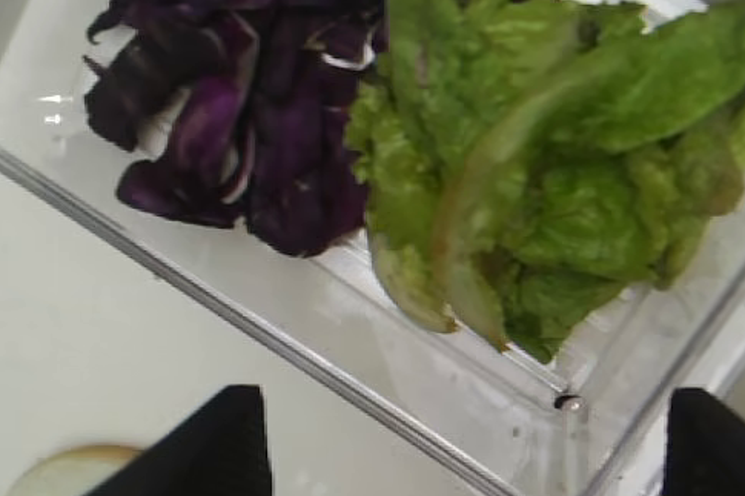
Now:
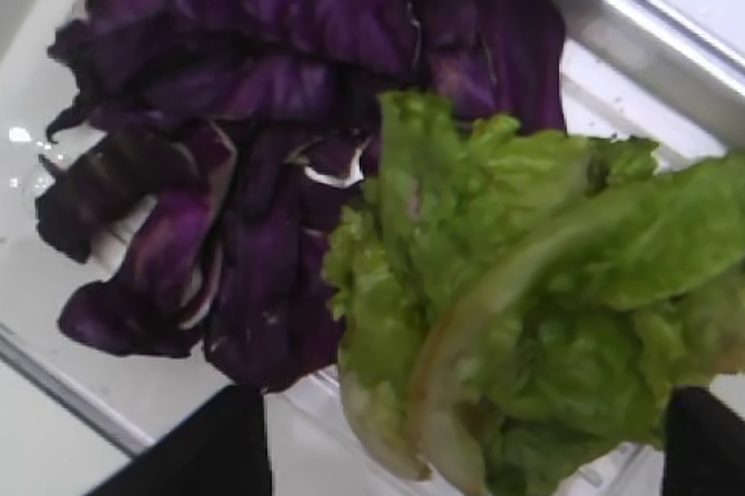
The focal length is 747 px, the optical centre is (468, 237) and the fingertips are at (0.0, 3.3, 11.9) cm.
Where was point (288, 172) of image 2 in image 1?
[307, 57]
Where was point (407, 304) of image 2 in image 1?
[424, 169]
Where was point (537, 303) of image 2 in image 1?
[539, 153]
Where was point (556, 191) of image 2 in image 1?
[551, 51]
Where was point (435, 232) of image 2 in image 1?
[442, 94]
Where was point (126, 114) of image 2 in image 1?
[157, 9]
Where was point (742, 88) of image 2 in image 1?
out of view
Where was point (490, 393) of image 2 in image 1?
[503, 241]
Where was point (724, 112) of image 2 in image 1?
out of view
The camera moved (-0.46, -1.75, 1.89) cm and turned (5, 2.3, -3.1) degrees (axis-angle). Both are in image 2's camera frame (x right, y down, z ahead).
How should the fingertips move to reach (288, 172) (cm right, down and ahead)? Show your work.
In image 1: (307, 57)
Lens distortion: small
Without the rotation = (307, 57) rotated by (-5, -2.3, 3.1) degrees = (287, 114)
Shift in y = 114 − 172 = -58 px
Pixels from centre = 114 − 237 = -123 px
Depth = (focal length × move down − pixels from centre × move ahead) ÷ shift = (747 × (-1.75) − (-123) × 1.89) ÷ (-58) = (-1307.25 − (-232.47)) ÷ (-58) = -1074.78 ÷ (-58) = 18.5 cm
Right of the camera = (x − centre x) × depth ÷ focal length = (288 − 468) × 18.5 ÷ 747 = -4.5 cm
Down from the camera = (y − centre y) × depth ÷ focal length = (172 − 237) × 18.5 ÷ 747 = -1.6 cm
Offset = (right, down, depth) − fingertips = (-4.5, -1.6, 18.5) − (0.0, 3.3, 11.9) = (-4.5, -4.9, 6.6) cm
Between the fingers? no
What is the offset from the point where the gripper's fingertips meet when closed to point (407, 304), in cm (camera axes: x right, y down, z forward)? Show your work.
In image 1: (424, 169)
Lens distortion: small
Without the rotation = (424, 169) rotated by (-5, -2.3, 3.1) degrees = (396, 231)
Shift in y = 231 − 304 = -73 px
Pixels from centre = 231 − 237 = -6 px
Depth = (focal length × move down − pixels from centre × move ahead) ÷ shift = (747 × (-1.75) − (-6) × 1.89) ÷ (-73) = (-1307.25 − (-11.34)) ÷ (-73) = -1295.91 ÷ (-73) = 17.8 cm
Right of the camera = (x − centre x) × depth ÷ focal length = (407 − 468) × 17.8 ÷ 747 = -1.5 cm
Down from the camera = (y − centre y) × depth ÷ focal length = (304 − 237) × 17.8 ÷ 747 = 1.6 cm
Offset = (right, down, depth) − fingertips = (-1.5, 1.6, 17.8) − (0.0, 3.3, 11.9) = (-1.5, -1.7, 5.9) cm
Between the fingers? no
